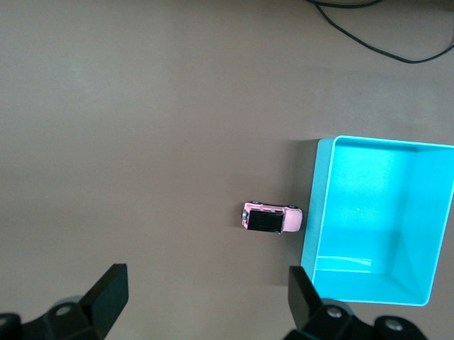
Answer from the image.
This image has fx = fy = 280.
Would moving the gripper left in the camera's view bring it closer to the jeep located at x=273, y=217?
no
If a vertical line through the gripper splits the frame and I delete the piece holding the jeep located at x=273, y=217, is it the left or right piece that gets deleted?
right
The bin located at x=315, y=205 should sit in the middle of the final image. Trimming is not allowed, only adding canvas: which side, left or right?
right
